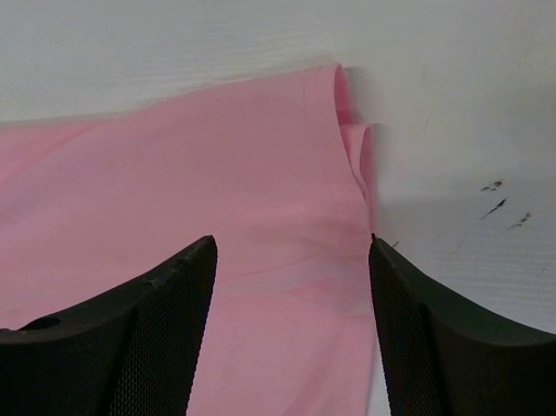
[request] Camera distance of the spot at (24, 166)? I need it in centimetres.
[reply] Approx. 28.4 centimetres
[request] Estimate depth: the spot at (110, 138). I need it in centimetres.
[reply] Approx. 26.2 centimetres
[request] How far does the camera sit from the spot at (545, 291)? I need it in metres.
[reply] Approx. 0.211 metres
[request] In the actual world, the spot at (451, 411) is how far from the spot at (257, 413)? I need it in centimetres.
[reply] Approx. 22.2 centimetres
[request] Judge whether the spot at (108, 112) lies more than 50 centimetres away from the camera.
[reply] No
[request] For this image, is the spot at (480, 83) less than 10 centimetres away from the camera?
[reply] No
